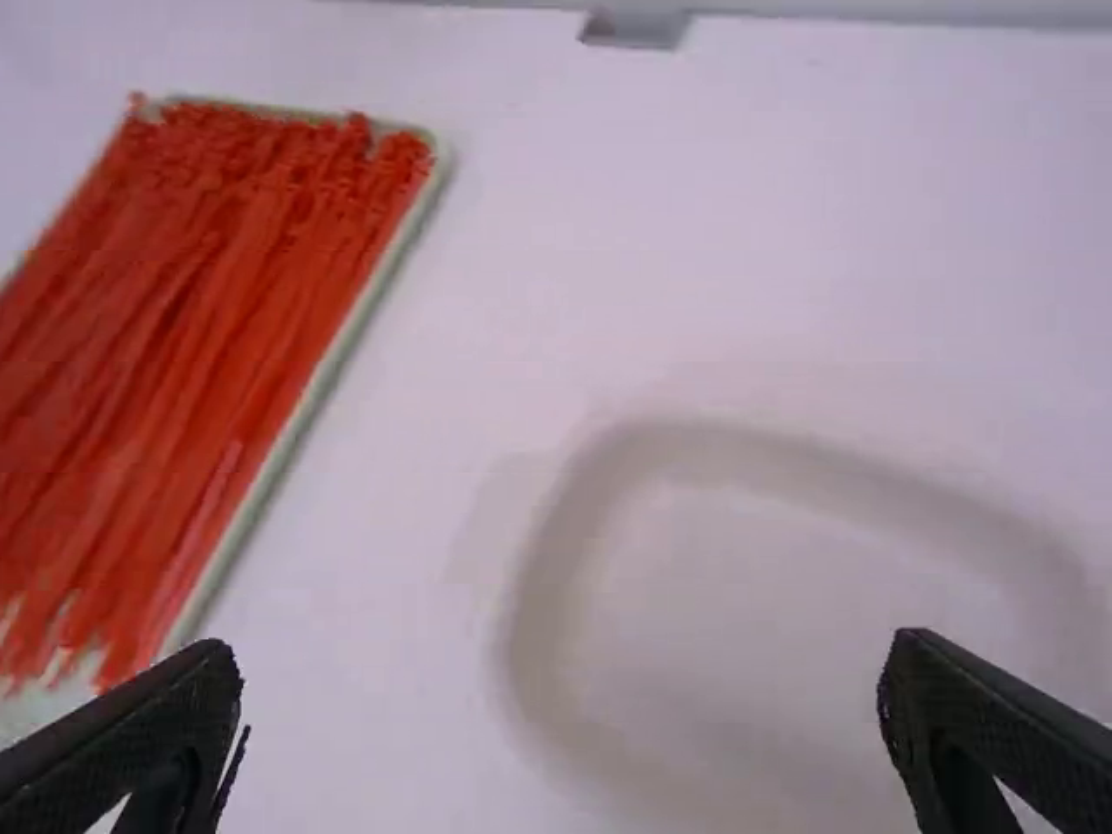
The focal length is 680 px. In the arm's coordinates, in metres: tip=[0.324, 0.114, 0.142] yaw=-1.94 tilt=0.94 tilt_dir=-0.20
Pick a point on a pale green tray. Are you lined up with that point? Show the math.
Pale green tray: at (306, 412)
Going straight down, the gripper lands at: (673, 729)
Error right in the picture ~ -0.169 m
Error up in the picture ~ 0.146 m
Picture right, in the arm's axes = (cos(yaw), sin(yaw)) = (cos(-1.94), sin(-1.94)) = (-0.361, -0.933)
Picture up, in the arm's axes = (-sin(yaw), cos(yaw)) = (0.933, -0.361)
Move = error right * picture right + error up * picture up = -0.169 * (-0.361, -0.933) + 0.146 * (0.933, -0.361) = (0.197, 0.105) m
New position = tip + move = (0.324, 0.114) + (0.197, 0.105) = (0.521, 0.219) m
Distance to move = sqrt(0.197**2 + 0.105**2) = 0.223 m
Lined up (within 0.02 m)? 0.223 >= 0.02, so no
